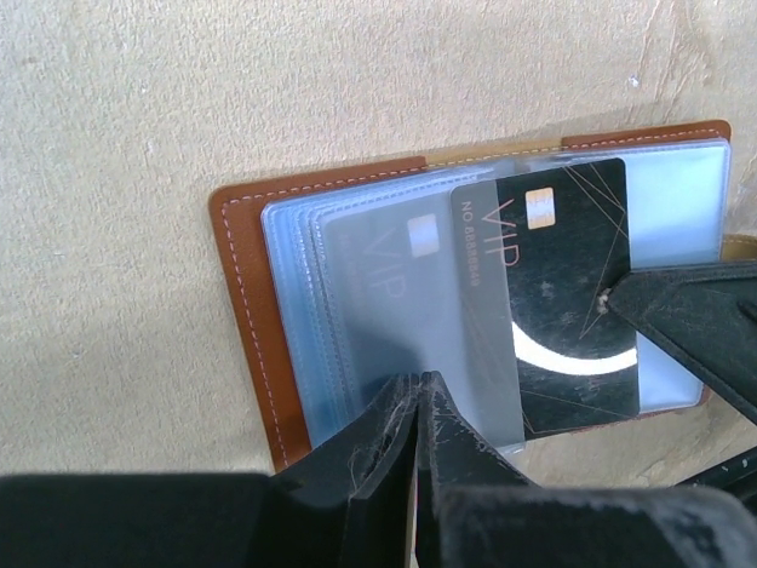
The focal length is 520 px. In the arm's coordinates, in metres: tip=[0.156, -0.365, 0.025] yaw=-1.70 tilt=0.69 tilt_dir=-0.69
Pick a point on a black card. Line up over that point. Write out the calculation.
Black card: pixel (542, 241)
Going straight down, the gripper lands at: (399, 363)
Gap right in the image ≈ 0.037 m
Gap up in the image ≈ 0.038 m
Image right, in the arm's axes = (cos(yaw), sin(yaw)) = (cos(-1.70), sin(-1.70)) = (-0.129, -0.992)
Image up, in the arm's axes = (-sin(yaw), cos(yaw)) = (0.992, -0.129)
Move = gap right × image right + gap up × image up = 0.037 × (-0.129, -0.992) + 0.038 × (0.992, -0.129) = (0.033, -0.042) m
New position = tip + move = (0.156, -0.365) + (0.033, -0.042) = (0.189, -0.407) m
Length of the move = √(0.033² + (-0.042)²) = 0.053 m
Lined up to begin with (within 0.02 m)? 0.053 ≥ 0.02, so no
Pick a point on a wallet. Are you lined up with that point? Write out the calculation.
Wallet: pixel (239, 200)
Going straight down, the gripper lands at: (399, 363)
Gap right in the image ≈ -0.043 m
Gap up in the image ≈ 0.052 m
Image right, in the arm's axes = (cos(yaw), sin(yaw)) = (cos(-1.70), sin(-1.70)) = (-0.129, -0.992)
Image up, in the arm's axes = (-sin(yaw), cos(yaw)) = (0.992, -0.129)
Move = gap right × image right + gap up × image up = -0.043 × (-0.129, -0.992) + 0.052 × (0.992, -0.129) = (0.057, 0.036) m
New position = tip + move = (0.156, -0.365) + (0.057, 0.036) = (0.213, -0.329) m
Length of the move = √(0.057² + 0.036²) = 0.067 m
Lined up (within 0.02 m)? 0.067 ≥ 0.02, so no
